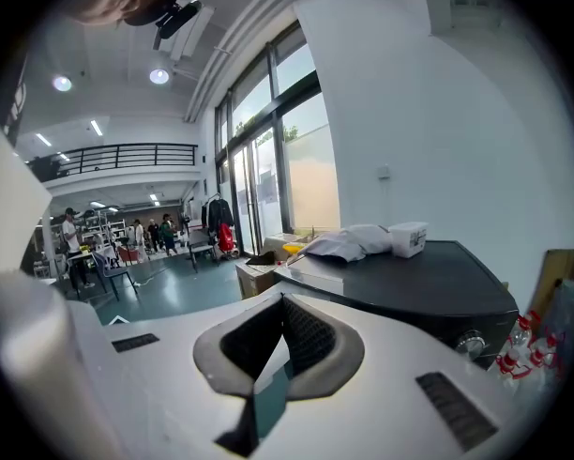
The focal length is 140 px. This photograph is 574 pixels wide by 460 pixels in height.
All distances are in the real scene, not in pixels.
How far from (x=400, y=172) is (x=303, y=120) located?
1457 mm

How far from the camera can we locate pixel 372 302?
0.731 feet

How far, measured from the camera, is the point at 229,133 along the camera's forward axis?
294.3cm

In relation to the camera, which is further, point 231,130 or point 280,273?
point 231,130

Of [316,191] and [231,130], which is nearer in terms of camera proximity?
[316,191]

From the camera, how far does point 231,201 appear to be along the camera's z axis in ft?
11.108

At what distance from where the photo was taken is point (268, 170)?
220.3 cm

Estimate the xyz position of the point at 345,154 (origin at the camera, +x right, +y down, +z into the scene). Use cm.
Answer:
(48.2, -61.2, 102.5)

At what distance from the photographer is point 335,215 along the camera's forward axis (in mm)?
1559

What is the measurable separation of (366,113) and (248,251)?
10.180 ft

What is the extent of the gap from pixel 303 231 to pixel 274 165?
1.122 metres

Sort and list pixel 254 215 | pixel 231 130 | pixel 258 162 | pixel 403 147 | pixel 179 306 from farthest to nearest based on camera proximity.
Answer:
1. pixel 231 130
2. pixel 254 215
3. pixel 258 162
4. pixel 179 306
5. pixel 403 147

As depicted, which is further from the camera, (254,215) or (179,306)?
(254,215)

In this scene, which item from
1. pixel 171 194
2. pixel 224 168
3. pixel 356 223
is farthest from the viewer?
pixel 171 194

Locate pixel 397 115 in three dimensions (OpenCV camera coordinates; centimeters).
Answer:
(78.6, -79.1, 67.9)

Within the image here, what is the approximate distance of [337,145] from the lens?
1053 mm

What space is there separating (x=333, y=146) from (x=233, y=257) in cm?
306.0

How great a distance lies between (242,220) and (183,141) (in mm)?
4229

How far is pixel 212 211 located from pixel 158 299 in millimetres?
1973

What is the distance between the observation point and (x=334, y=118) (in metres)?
1.002

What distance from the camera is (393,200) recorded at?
86.2 centimetres

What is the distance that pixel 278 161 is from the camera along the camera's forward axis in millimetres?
1963

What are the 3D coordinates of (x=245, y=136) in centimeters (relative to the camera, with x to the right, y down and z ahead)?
(-82.1, -185.2, 242.6)
